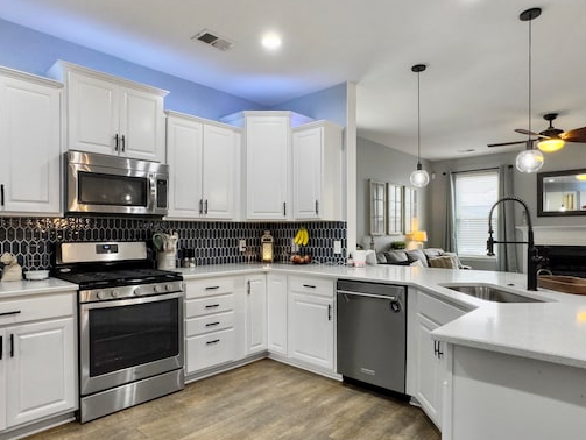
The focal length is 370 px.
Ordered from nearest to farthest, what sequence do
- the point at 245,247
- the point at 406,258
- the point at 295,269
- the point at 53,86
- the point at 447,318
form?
the point at 447,318
the point at 53,86
the point at 295,269
the point at 245,247
the point at 406,258

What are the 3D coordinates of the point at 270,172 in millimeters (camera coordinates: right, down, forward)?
(-229, -483, 3825)

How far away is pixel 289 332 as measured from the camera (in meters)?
3.42

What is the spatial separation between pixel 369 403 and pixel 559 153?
254 inches

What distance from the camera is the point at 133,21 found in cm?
275

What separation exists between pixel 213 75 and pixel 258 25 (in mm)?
1021

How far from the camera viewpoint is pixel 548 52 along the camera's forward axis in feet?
10.7

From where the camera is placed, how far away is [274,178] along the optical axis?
382 cm

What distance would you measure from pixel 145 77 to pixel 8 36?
1031 mm

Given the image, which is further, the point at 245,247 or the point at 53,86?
the point at 245,247

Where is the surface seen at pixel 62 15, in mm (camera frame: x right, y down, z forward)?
(-1636, -1447, 2657)

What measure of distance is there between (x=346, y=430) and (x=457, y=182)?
7.08 m

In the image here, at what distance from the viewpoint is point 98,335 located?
248 cm

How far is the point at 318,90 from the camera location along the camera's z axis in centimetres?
411

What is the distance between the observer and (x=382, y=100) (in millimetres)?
4489

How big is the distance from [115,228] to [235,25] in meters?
1.93

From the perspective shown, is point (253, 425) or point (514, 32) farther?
point (514, 32)

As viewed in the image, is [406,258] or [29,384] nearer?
[29,384]

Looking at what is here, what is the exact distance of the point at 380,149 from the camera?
274 inches

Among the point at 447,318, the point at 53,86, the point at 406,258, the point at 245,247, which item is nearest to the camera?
the point at 447,318

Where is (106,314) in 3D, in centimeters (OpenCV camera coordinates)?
(-128, 65, 251)

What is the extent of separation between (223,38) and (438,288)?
2.50 meters

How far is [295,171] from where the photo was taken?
150 inches
